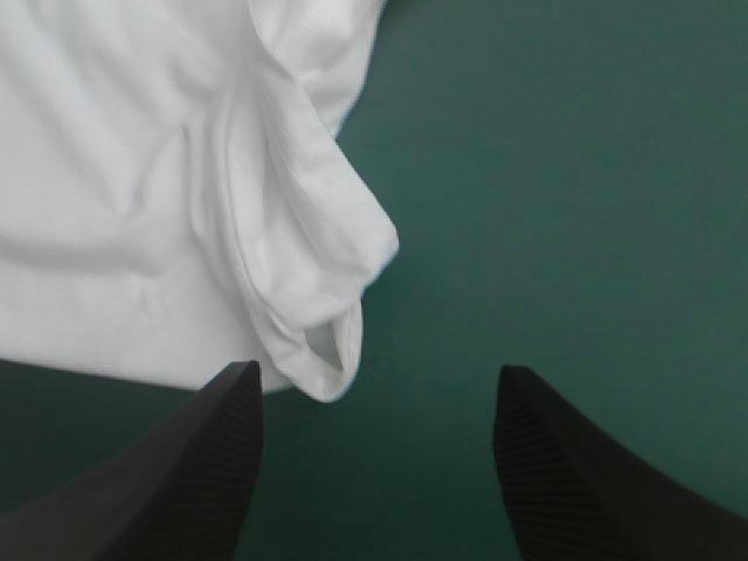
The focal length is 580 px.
What's the left-right separation from the fingertips to the sleeve at pixel (317, 234)? Report lengths in cm. Answer: left: 2.7 cm
What's the distance to the sleeve at pixel (317, 234) from the camera position? Report lengths in cm. Answer: 26.5 cm
